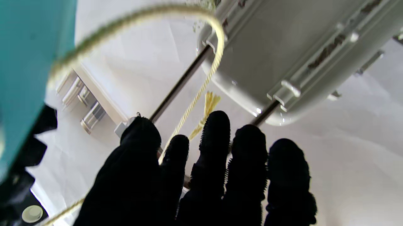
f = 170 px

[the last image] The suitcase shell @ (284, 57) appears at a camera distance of 7.1 in.
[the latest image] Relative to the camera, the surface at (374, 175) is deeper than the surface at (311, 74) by 6.4 in.
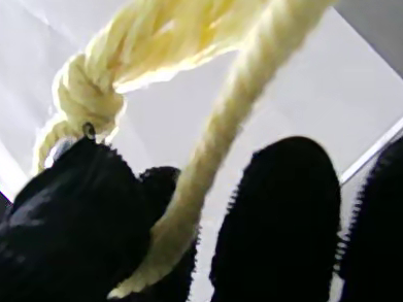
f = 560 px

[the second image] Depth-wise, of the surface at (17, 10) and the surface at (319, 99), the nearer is the surface at (319, 99).
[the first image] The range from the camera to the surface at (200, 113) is 16.8 in.
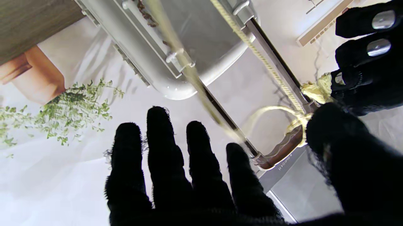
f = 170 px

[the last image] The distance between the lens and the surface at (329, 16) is 21.6 in.
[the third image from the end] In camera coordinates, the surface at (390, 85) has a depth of 13.0 in.
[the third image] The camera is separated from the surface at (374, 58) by 5.3 in.
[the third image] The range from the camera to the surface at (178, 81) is 8.3 in.
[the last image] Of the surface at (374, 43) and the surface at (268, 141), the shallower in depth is the surface at (374, 43).
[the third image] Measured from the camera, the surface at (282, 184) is 18.1 in away.
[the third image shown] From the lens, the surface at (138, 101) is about 16.0 in away.
